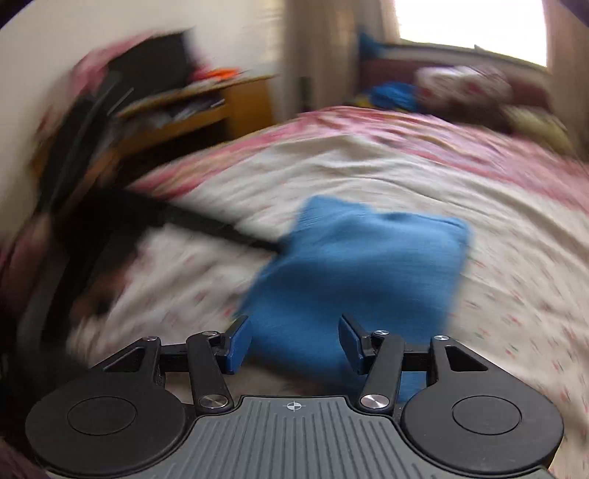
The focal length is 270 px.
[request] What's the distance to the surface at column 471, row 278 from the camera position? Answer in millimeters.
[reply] 256
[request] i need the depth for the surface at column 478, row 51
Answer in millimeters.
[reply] 1335
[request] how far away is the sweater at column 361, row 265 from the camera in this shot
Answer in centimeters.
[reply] 21.2
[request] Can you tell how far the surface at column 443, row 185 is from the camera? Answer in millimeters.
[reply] 451
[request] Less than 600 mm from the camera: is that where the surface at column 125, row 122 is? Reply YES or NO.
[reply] NO
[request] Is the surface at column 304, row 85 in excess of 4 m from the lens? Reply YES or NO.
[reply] NO
